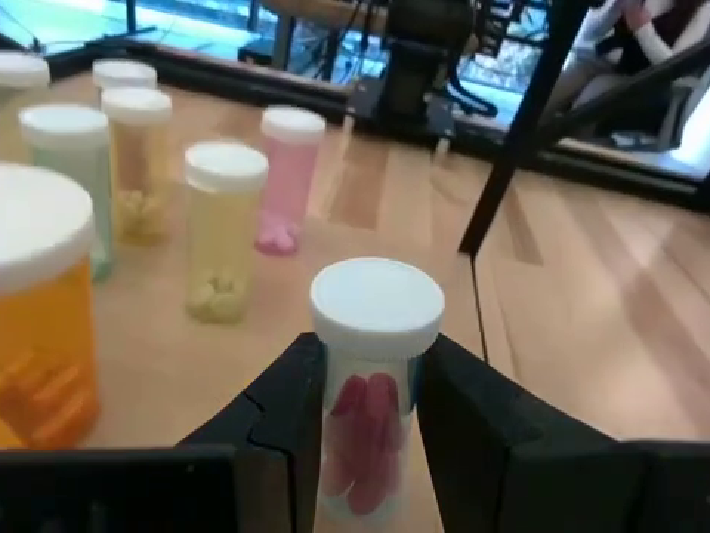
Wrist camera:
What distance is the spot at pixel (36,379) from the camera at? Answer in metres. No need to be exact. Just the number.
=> 0.10
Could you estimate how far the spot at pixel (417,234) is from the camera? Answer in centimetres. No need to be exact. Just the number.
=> 36
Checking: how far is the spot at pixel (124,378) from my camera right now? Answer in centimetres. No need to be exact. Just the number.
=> 14
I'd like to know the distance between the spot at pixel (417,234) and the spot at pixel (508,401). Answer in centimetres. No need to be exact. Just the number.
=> 29
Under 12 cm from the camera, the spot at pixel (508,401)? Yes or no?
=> Yes.
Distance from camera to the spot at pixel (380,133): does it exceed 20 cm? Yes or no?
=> Yes.
